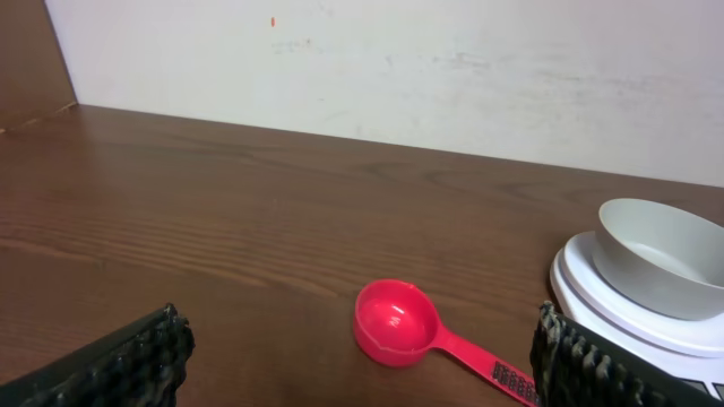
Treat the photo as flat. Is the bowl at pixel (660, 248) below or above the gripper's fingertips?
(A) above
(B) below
A
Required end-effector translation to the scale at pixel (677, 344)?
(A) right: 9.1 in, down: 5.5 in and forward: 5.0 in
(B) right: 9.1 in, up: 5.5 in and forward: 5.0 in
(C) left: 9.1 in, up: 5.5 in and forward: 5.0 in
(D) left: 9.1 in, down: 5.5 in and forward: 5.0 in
A
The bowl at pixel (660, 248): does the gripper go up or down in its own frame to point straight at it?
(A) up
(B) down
B
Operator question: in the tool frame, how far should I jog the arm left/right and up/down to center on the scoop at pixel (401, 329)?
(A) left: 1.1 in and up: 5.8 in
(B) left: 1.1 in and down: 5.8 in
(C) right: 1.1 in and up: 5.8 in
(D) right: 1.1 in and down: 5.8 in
D
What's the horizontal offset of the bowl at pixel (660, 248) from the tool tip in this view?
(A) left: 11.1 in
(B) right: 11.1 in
B
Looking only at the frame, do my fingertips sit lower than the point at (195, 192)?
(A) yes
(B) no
A
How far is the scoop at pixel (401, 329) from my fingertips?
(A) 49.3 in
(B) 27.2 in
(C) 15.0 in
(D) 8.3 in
D
